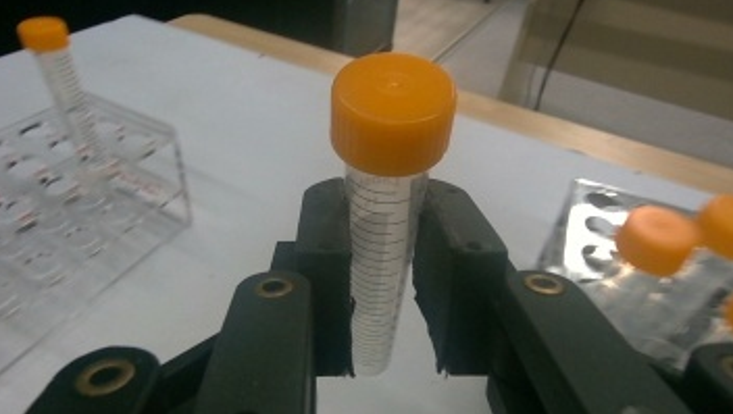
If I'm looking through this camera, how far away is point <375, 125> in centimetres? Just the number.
6.7

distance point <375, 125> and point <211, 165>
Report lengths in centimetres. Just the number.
30.9

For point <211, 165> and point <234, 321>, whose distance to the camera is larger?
point <211, 165>

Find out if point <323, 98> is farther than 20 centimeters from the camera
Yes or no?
Yes.

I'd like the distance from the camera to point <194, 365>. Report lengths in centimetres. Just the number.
6.9

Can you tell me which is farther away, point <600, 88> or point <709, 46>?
point <600, 88>

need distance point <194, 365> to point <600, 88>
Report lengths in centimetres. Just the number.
251.7

